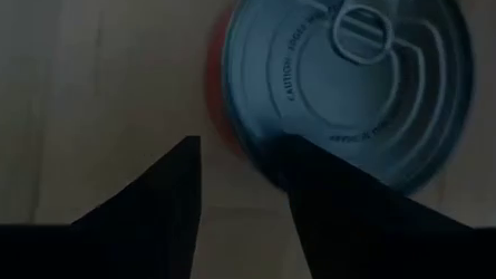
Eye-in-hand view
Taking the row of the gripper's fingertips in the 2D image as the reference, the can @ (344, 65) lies above it.
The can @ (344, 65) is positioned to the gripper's right.
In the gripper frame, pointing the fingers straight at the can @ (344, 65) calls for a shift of 1.3 inches to the right and 0.9 inches up.
